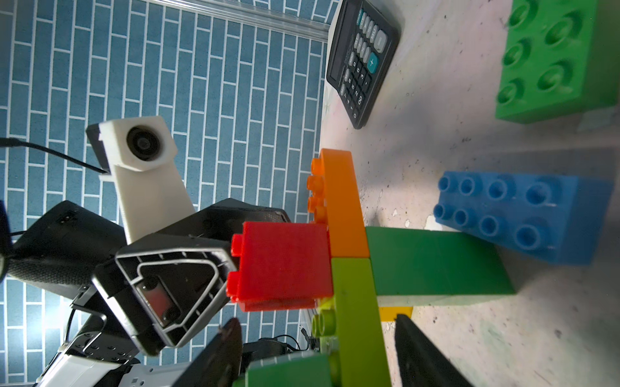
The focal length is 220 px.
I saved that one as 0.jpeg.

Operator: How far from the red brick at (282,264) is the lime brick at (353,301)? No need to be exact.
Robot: 3 cm.
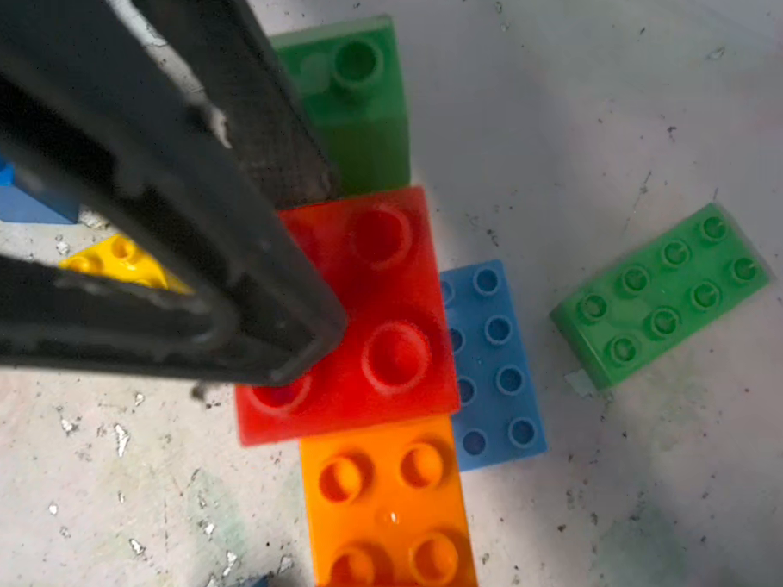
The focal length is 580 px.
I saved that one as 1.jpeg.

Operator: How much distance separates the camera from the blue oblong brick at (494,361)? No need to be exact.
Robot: 20 cm.
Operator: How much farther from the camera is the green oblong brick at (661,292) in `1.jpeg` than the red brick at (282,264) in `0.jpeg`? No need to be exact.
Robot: 11 cm.
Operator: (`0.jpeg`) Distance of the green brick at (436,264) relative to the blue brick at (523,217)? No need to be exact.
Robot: 4 cm.
